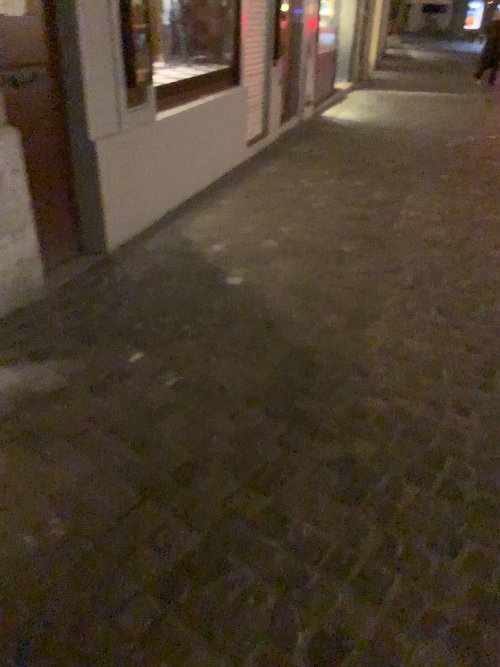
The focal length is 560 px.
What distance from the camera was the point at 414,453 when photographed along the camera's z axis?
74.5 inches

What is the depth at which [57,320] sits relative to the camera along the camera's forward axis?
2.55 meters

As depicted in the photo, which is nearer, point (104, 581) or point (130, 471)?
point (104, 581)

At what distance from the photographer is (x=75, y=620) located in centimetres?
133

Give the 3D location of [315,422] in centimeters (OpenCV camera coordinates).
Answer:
(24, 35, 203)

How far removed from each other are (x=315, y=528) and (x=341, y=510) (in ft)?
0.36

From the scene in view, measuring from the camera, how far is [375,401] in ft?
7.04

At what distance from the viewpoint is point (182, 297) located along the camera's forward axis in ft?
9.22

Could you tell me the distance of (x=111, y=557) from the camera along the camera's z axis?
1480mm

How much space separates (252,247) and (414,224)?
1.36 metres

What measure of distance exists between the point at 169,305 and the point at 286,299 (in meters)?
0.60

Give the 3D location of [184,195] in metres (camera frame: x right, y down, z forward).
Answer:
(-0.47, -0.97, 4.14)

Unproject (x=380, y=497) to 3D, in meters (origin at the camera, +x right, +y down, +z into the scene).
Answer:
(0.40, 0.53, 1.72)

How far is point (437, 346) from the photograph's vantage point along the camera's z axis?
2543 millimetres

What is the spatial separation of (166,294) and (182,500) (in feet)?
4.47

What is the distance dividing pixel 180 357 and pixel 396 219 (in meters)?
2.45

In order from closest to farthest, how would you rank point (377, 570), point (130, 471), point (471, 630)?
point (471, 630) → point (377, 570) → point (130, 471)

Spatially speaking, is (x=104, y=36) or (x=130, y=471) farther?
(x=104, y=36)

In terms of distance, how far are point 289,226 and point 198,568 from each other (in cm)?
274

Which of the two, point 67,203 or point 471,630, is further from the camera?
point 67,203

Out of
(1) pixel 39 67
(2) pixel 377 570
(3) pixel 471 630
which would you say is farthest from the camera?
(1) pixel 39 67

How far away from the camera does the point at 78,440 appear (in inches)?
73.1

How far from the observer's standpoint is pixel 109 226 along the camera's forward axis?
326cm
